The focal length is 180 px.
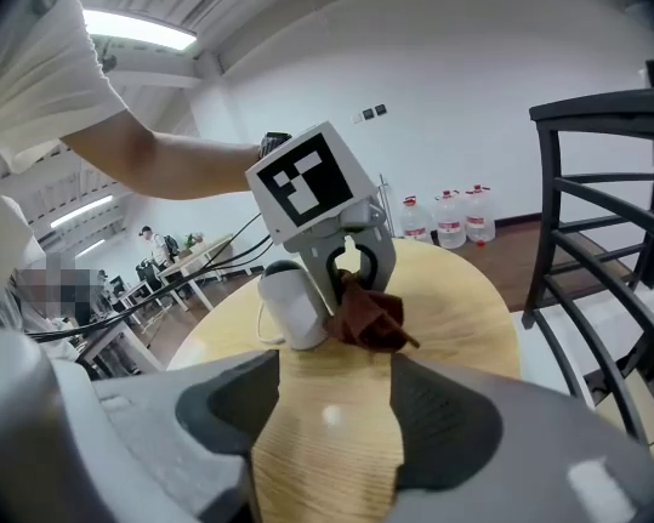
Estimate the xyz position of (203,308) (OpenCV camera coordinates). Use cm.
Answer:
(-176.8, 66.9, 231.6)

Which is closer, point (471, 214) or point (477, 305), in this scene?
point (477, 305)

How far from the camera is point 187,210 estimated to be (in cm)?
256.1

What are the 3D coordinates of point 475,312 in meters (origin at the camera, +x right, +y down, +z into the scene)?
(0.195, 0.067, 0.199)

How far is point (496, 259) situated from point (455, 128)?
115.2 centimetres

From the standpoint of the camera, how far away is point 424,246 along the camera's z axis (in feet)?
1.27

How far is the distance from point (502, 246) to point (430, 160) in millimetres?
998

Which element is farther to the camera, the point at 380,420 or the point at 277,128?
the point at 277,128

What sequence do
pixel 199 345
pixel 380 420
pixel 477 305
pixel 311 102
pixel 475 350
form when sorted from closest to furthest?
pixel 380 420 < pixel 475 350 < pixel 477 305 < pixel 199 345 < pixel 311 102

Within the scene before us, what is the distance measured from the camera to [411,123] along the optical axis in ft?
4.23

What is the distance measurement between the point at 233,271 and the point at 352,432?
3266 mm

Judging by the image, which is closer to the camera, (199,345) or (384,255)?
(384,255)

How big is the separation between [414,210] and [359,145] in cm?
77.9

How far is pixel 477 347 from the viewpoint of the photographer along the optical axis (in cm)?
16.1

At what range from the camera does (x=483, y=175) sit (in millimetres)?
1250

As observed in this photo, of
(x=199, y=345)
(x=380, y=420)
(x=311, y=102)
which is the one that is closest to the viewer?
(x=380, y=420)

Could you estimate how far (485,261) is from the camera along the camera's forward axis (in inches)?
47.17

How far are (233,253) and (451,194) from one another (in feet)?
9.56

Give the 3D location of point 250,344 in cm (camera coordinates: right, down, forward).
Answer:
(-13.6, 14.5, 29.7)

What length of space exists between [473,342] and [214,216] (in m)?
3.04

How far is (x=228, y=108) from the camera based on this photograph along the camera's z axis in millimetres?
1481

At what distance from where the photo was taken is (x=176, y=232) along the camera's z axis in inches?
115.06

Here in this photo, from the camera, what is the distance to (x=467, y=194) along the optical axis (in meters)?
1.33
